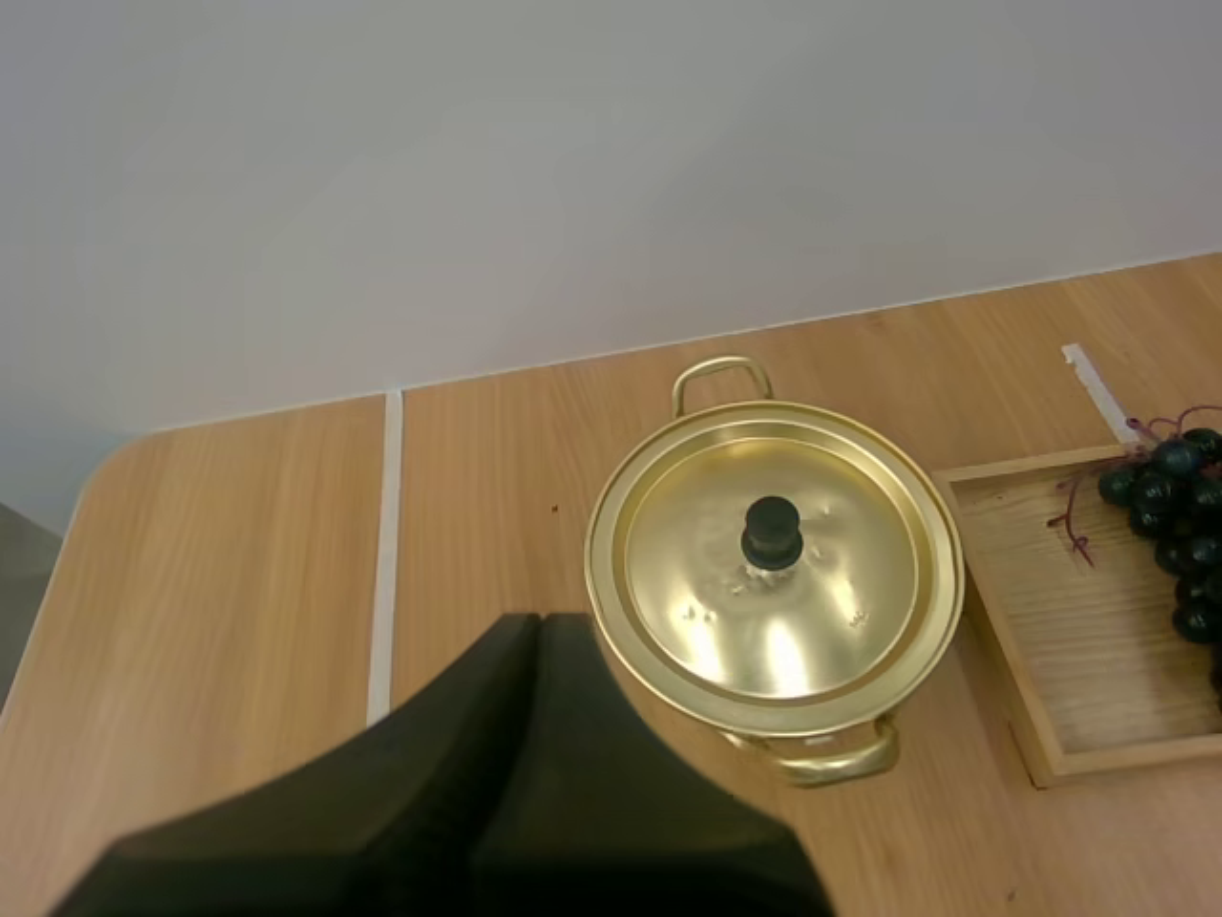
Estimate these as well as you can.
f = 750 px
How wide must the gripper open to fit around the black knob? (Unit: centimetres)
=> 2.5
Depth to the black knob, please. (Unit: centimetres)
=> 31.8
